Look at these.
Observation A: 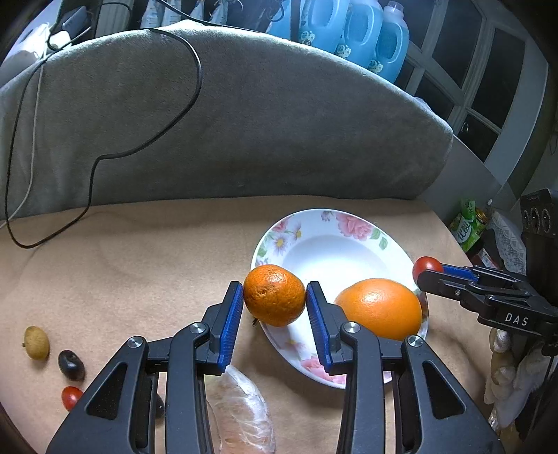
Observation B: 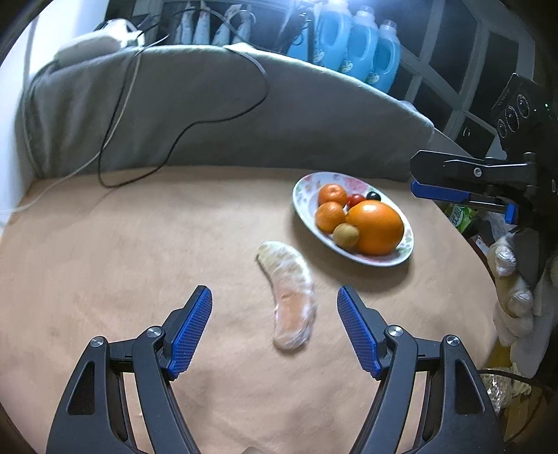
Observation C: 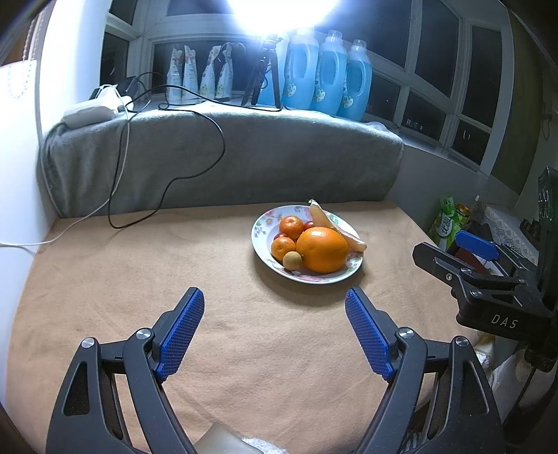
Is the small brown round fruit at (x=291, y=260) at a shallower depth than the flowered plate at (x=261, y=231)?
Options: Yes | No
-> Yes
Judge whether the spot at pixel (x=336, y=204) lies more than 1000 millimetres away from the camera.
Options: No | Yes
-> No
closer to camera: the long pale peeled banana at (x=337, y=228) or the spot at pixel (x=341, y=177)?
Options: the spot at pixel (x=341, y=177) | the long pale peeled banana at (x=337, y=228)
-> the long pale peeled banana at (x=337, y=228)
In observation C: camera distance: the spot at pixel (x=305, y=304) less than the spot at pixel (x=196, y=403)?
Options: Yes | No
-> No
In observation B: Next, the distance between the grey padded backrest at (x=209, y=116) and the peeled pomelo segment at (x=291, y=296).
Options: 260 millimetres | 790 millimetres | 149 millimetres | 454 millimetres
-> 260 millimetres
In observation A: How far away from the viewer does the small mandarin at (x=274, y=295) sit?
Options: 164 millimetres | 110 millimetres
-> 110 millimetres
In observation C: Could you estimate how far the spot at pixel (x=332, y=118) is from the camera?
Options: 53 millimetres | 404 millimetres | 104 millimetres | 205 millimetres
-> 404 millimetres
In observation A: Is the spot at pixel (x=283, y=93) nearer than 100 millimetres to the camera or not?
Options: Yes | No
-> No
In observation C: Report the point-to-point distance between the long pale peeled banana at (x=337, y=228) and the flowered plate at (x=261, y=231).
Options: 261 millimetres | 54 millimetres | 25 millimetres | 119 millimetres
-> 119 millimetres
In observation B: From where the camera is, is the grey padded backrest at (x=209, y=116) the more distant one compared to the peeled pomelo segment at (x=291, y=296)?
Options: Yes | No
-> Yes
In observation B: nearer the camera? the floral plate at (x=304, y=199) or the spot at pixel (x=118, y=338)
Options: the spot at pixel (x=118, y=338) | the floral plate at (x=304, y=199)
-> the spot at pixel (x=118, y=338)
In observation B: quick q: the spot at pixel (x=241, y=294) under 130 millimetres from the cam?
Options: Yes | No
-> No
